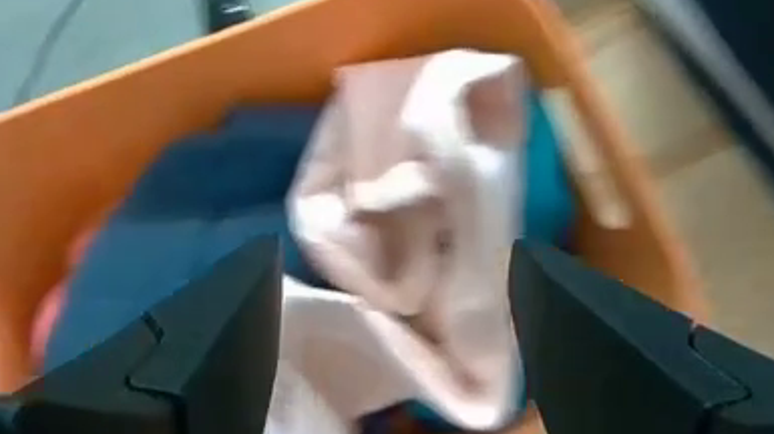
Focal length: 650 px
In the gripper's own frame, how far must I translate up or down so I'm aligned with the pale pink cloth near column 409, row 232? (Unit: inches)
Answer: Down: 1.0 inches.
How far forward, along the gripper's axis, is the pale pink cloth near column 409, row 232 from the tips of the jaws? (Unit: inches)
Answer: 2.8 inches.
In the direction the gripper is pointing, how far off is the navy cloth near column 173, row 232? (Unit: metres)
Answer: 0.095 metres.
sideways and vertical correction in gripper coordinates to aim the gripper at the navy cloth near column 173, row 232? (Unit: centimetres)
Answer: Left: 6.4 centimetres, then down: 3.8 centimetres.
